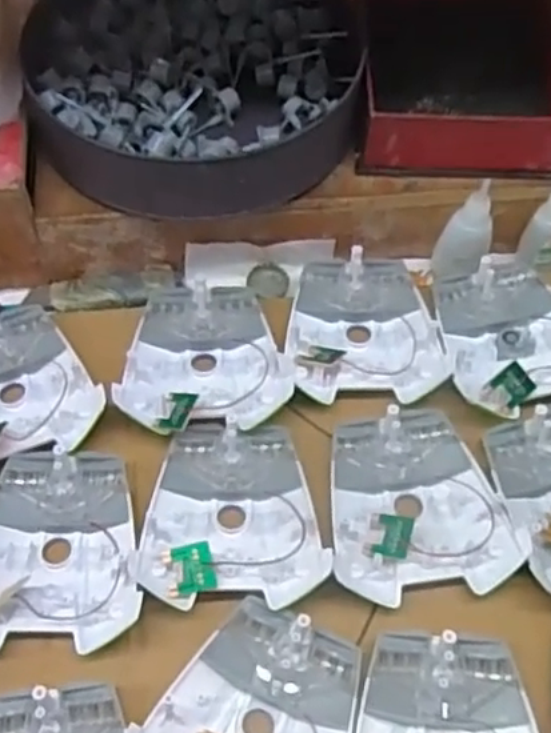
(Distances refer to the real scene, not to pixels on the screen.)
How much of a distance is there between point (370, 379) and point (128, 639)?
0.204 meters

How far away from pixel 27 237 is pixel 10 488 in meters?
0.163

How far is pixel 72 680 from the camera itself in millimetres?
391

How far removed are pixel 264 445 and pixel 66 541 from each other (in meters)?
0.123

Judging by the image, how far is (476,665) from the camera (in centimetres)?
39.9

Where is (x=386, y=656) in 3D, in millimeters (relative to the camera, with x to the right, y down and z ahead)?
(56, 147, 400)

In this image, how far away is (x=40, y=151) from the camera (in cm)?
51.9

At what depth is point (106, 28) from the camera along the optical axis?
21.49 inches

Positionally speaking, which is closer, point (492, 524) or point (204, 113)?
point (492, 524)

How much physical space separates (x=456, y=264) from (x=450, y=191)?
0.155 ft

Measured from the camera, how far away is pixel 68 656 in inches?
15.78

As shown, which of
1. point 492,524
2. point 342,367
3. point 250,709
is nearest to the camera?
point 250,709

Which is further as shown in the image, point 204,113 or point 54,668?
point 204,113

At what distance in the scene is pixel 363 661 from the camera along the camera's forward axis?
1.300 feet

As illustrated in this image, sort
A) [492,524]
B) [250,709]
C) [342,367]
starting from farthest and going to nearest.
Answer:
[342,367], [492,524], [250,709]

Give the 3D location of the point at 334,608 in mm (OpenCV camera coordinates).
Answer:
(31, 127, 415)

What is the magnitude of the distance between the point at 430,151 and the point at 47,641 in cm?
36.2

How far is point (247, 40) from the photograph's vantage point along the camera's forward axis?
21.69 inches

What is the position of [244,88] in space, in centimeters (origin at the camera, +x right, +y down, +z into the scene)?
(-2.1, -18.2, 54.0)

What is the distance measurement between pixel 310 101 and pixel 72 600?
0.339 metres

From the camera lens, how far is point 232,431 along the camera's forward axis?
459 millimetres

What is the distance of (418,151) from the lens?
0.506m

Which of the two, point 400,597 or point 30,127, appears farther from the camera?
point 30,127
